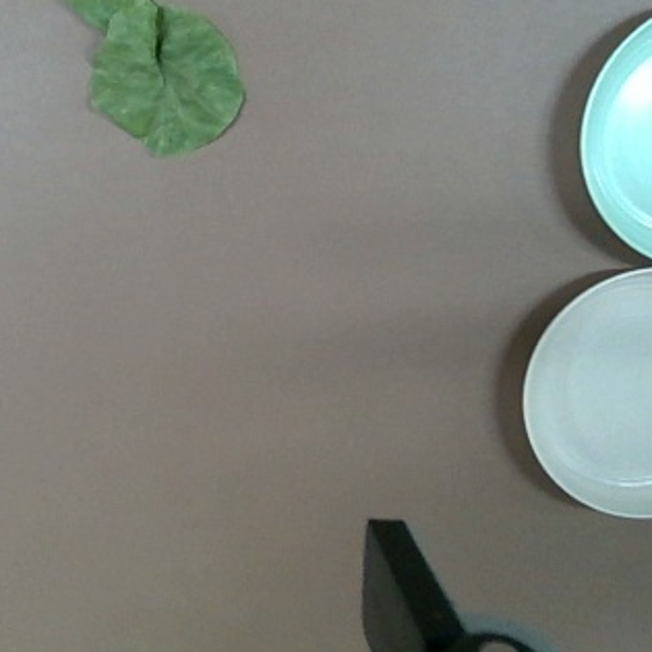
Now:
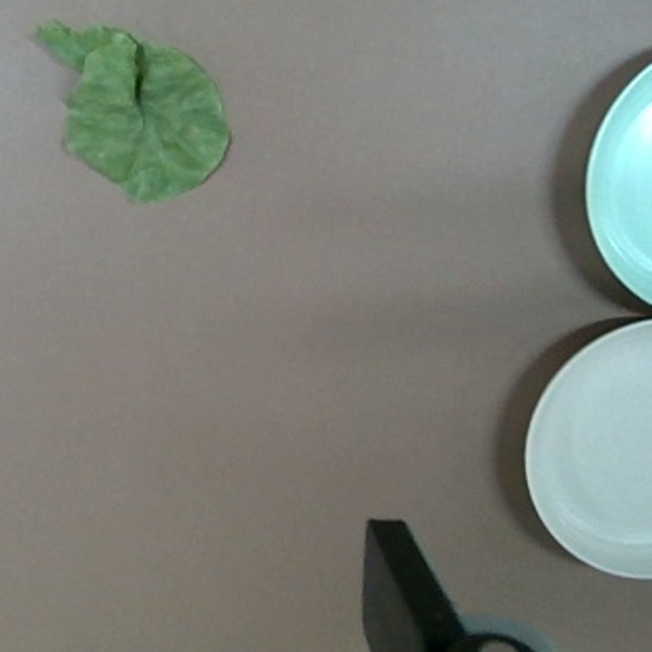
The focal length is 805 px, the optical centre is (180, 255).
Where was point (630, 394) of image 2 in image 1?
[624, 341]
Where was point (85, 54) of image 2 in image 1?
[110, 16]
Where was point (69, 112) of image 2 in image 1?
[94, 71]
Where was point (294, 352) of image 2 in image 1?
[305, 300]
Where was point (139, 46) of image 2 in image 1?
[160, 9]
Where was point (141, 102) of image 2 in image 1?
[161, 61]
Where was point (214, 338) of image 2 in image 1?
[228, 286]
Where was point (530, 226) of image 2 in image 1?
[529, 181]
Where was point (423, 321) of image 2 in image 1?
[426, 271]
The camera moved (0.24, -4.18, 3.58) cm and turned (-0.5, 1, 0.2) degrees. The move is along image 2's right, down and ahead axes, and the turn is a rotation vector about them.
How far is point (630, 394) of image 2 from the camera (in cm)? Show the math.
Same point in image 1: (624, 341)
Lens distortion: small
With the camera's turn undone = (624, 341) rotated by (0.5, -1, -0.2) degrees = (606, 332)
Parallax in y = 332 - 394 = -62 px
Pixels from centre = 332 - 255 = 77 px
Depth = (focal length * move down - pixels from centre * move ahead) / parallax = (805 * (-4.18) - 77 * 3.58) / (-62) = (-3364.9 - 275.66) / (-62) = -3640.56 / (-62) = 58.7 cm
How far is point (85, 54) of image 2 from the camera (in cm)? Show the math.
Same point in image 1: (110, 16)
Lens distortion: small
With the camera's turn undone = (110, 16) rotated by (0.5, -1, -0.2) degrees = (95, 8)
Parallax in y = 8 - 54 = -46 px
Pixels from centre = 8 - 255 = -247 px
Depth = (focal length * move down - pixels from centre * move ahead) / parallax = (805 * (-4.18) - (-247) * 3.58) / (-46) = (-3364.9 - (-884.26)) / (-46) = -2480.64 / (-46) = 53.9 cm
